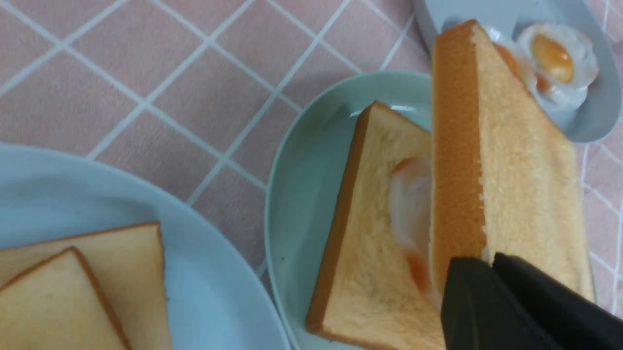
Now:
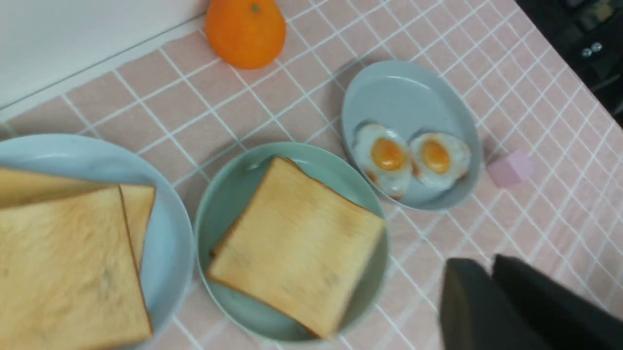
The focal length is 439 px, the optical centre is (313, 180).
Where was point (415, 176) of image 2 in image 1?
[543, 92]
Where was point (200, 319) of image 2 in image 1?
out of view
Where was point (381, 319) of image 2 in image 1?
hidden
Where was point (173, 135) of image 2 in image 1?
[152, 103]
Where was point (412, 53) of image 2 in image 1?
out of view
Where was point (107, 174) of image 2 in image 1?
[31, 219]
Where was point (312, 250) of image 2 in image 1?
hidden
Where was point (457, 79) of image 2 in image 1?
out of view
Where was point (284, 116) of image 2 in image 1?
[331, 34]
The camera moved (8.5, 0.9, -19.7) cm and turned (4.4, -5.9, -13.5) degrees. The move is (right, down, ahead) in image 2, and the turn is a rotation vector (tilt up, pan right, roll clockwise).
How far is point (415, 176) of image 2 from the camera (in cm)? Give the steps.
Same point in image 1: (543, 92)
Lens distortion: small
Without the rotation = (543, 92) rotated by (-4.4, 5.9, 13.5) degrees = (613, 186)
Parallax in x = 613 − 415 = 198 px
Pixels from centre = 613 − 313 = 300 px
Depth = (focal length × move right − pixels from centre × move ahead) ÷ parallax = (439 × 8.5 − 300 × (-19.7)) ÷ 198 = (3731.5 − (-5910)) ÷ 198 = 9641.5 ÷ 198 = 48.7 cm
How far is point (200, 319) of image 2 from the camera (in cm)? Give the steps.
Same point in image 1: out of view, so can't triangulate
Depth ≈ 35.3 cm
